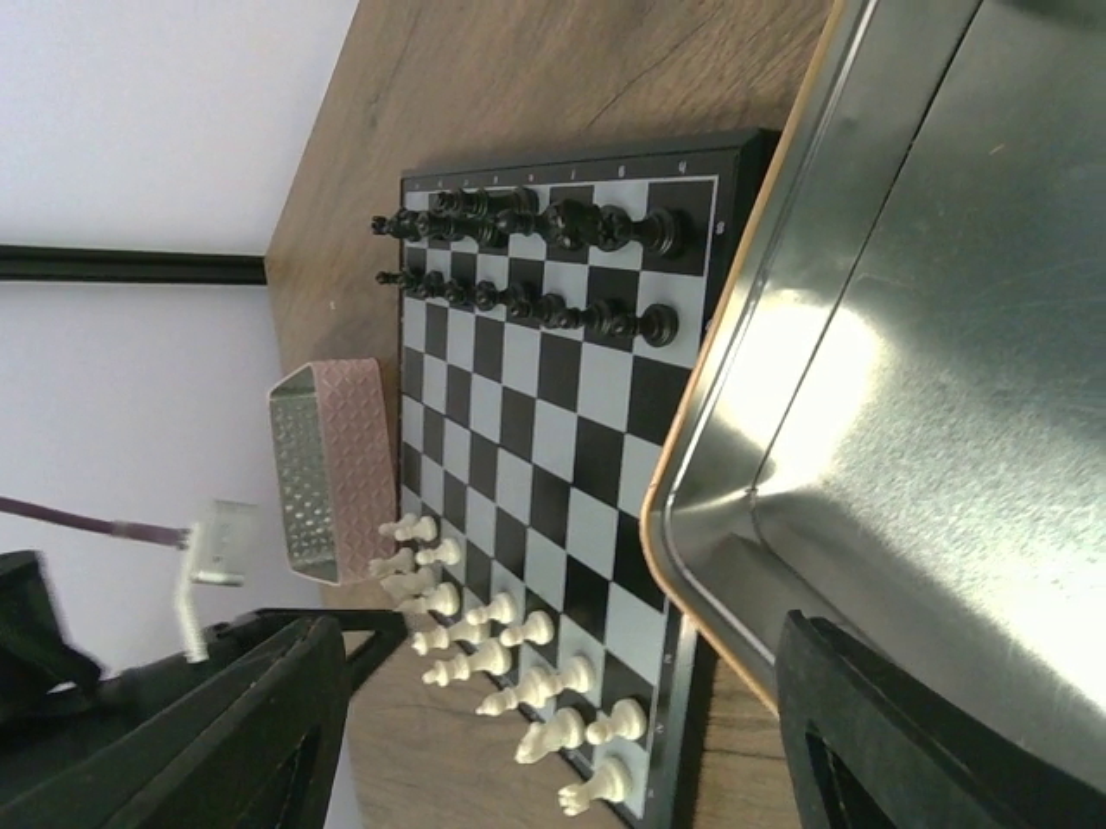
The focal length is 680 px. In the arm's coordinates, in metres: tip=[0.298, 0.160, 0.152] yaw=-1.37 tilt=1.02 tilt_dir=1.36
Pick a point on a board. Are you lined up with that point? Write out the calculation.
Board: at (536, 427)
Where the gripper would land if lowered vertically: (1006, 521)
Error right in the image ≈ -0.193 m
Error up in the image ≈ 0.008 m
Image right, in the arm's axes = (cos(yaw), sin(yaw)) = (cos(-1.37), sin(-1.37)) = (0.199, -0.980)
Image up, in the arm's axes = (-sin(yaw), cos(yaw)) = (0.980, 0.199)
Move = error right · image right + error up · image up = -0.193 · (0.199, -0.980) + 0.008 · (0.980, 0.199) = (-0.031, 0.191) m
Goal = tip + move = (0.298, 0.160) + (-0.031, 0.191) = (0.267, 0.351) m
Distance to move = √((-0.031)² + 0.191²) = 0.193 m
Lined up (within 0.02 m)? 0.193 ≥ 0.02, so no
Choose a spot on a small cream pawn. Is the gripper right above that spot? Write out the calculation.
Small cream pawn: at (628, 721)
Where the gripper would land if lowered vertically: (1006, 521)
Error right in the image ≈ -0.125 m
Error up in the image ≈ -0.105 m
Image right, in the arm's axes = (cos(yaw), sin(yaw)) = (cos(-1.37), sin(-1.37)) = (0.199, -0.980)
Image up, in the arm's axes = (-sin(yaw), cos(yaw)) = (0.980, 0.199)
Move = error right · image right + error up · image up = -0.125 · (0.199, -0.980) + (-0.105) · (0.980, 0.199) = (-0.128, 0.102) m
Goal = tip + move = (0.298, 0.160) + (-0.128, 0.102) = (0.170, 0.262) m
Distance to move = √((-0.128)² + 0.102²) = 0.164 m
Lined up (within 0.02 m)? 0.164 ≥ 0.02, so no
